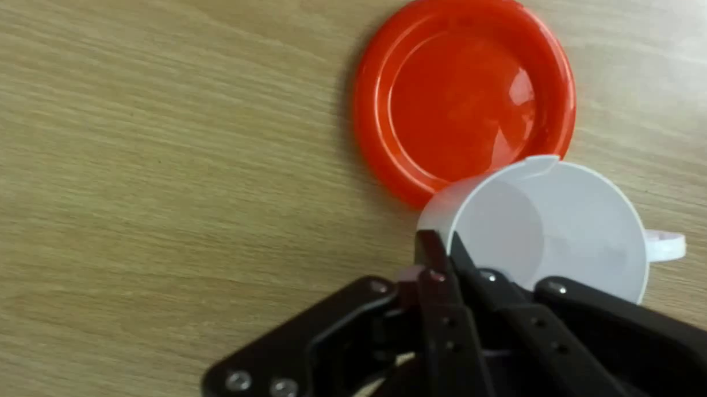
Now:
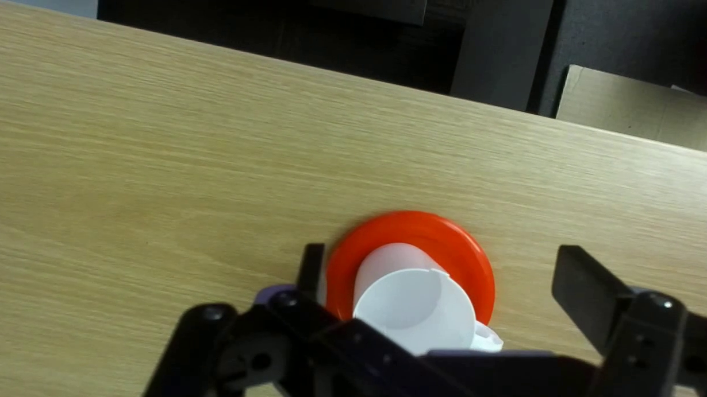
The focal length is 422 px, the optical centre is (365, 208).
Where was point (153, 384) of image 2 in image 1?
on the gripper
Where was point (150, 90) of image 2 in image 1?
out of view
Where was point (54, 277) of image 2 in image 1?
out of view
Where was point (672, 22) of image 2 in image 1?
out of view
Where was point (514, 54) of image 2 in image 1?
out of view
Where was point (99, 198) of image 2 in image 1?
out of view
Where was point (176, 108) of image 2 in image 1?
out of view
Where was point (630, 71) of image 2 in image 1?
out of view
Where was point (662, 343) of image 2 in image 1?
on the gripper
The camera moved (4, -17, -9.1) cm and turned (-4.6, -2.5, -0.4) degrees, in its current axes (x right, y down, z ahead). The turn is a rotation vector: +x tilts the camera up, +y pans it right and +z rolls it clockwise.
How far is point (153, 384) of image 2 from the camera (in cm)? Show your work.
Match in image 1: it moves with the camera, so can't triangulate
Depth: about 8.4 cm
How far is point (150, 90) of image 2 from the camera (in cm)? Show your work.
Match in image 1: out of view, so can't triangulate
Depth: about 30.8 cm
